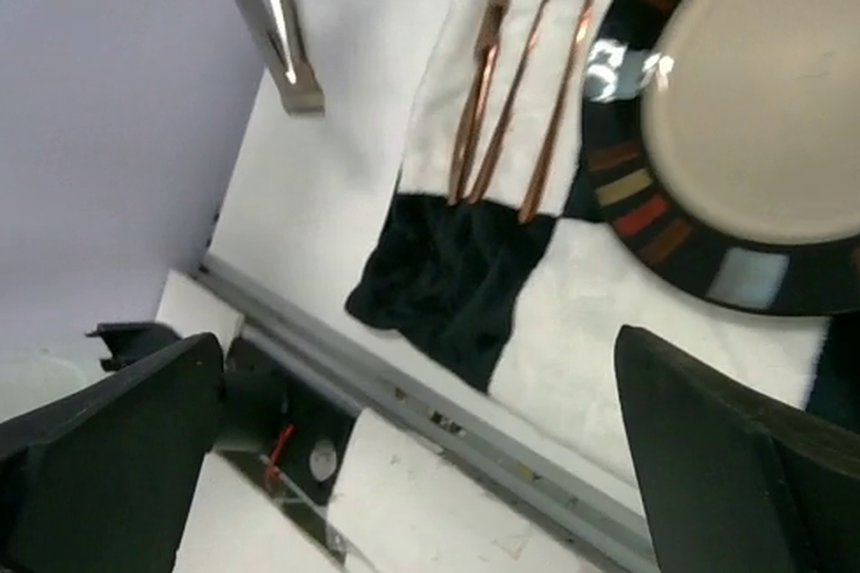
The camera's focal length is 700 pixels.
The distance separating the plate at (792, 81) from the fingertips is 24.8 centimeters.
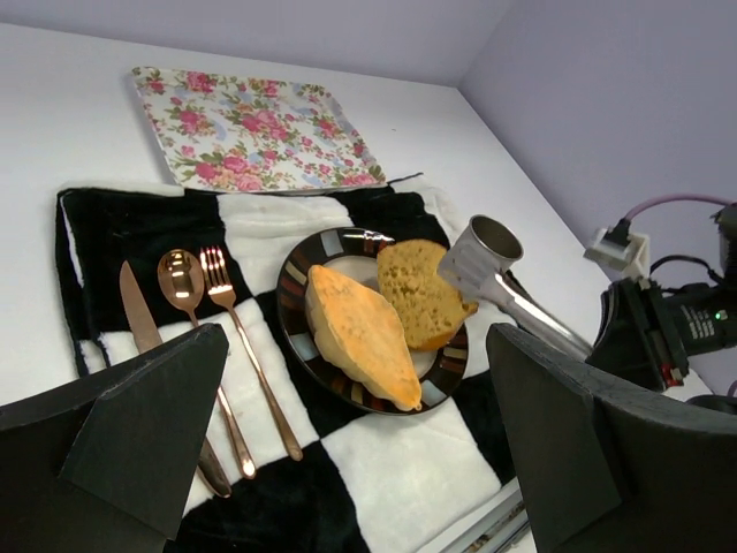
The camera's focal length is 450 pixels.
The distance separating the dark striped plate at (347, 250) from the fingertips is 36.6 centimeters.
